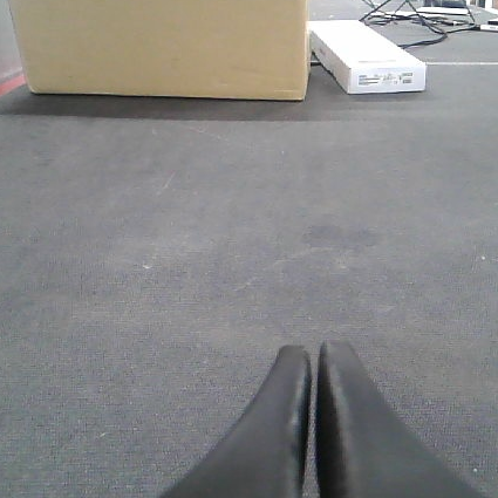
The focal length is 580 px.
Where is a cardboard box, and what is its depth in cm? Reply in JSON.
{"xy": [159, 35], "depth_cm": 90.9}
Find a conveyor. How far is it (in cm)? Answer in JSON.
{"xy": [425, 216], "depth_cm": 56.6}
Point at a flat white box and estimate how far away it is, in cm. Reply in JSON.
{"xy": [366, 59], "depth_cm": 104.8}
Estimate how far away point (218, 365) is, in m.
0.365
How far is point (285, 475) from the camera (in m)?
0.072
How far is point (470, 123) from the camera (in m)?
0.856
